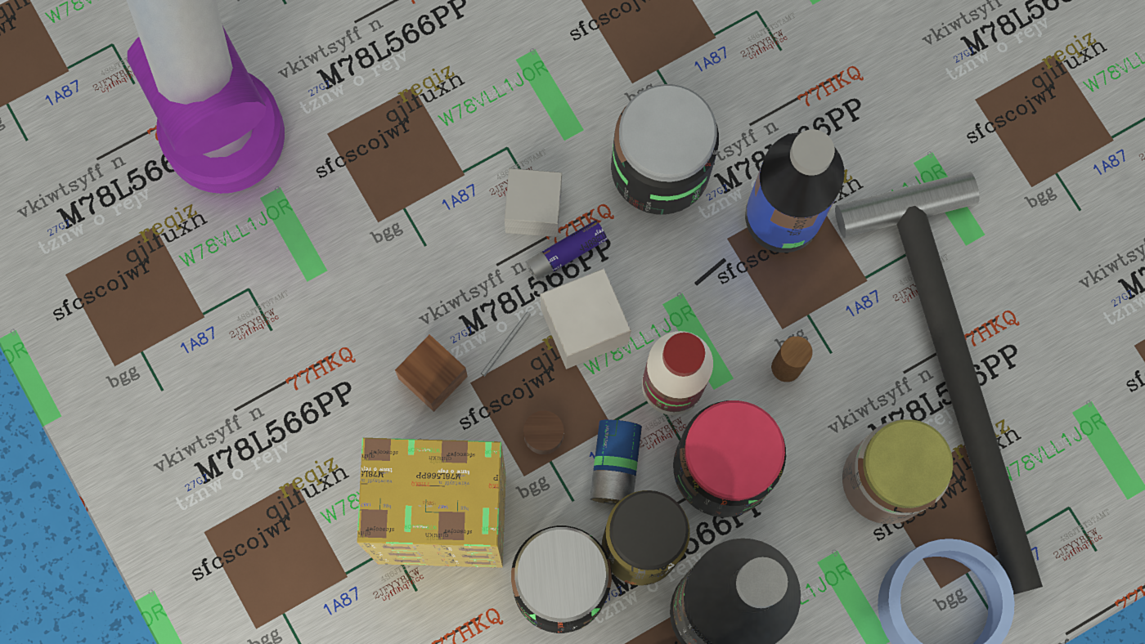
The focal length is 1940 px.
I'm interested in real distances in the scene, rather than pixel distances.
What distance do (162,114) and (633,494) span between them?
0.436m

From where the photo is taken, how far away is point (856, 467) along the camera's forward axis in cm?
142.4

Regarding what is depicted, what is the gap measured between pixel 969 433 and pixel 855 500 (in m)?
0.105

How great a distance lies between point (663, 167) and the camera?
144.4 cm

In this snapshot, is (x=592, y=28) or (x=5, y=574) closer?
(x=592, y=28)

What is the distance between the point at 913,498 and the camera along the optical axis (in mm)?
1394

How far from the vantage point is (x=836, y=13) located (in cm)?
157.9

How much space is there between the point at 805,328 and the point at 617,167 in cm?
19.7

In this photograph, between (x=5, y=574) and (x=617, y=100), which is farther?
(x=5, y=574)

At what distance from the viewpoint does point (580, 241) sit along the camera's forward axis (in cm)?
151.7

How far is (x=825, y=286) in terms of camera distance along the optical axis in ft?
5.022

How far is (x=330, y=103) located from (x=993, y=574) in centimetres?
63.5

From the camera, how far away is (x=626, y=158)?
1.457 metres

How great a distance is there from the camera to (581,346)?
146.4 centimetres

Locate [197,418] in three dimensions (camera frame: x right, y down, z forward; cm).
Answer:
(-29.1, 7.5, 150.1)

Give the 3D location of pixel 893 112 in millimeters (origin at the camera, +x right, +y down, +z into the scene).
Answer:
(259, -169, 1562)

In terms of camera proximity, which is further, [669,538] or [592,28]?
[592,28]
